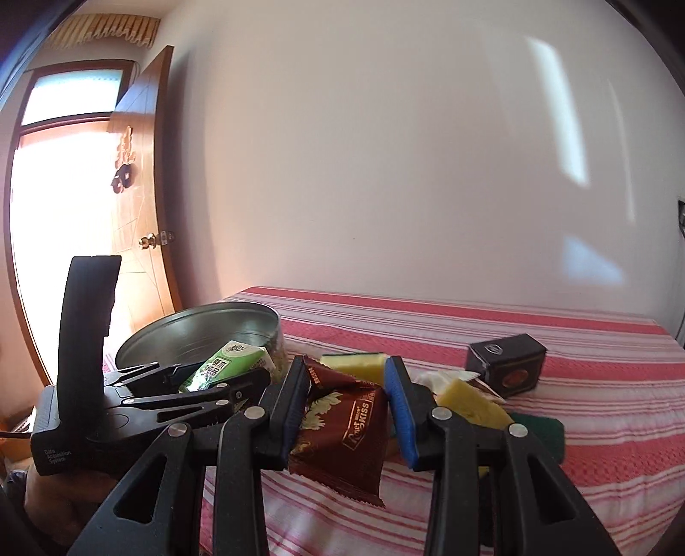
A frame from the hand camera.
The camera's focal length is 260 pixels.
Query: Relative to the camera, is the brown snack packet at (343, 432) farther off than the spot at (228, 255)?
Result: no
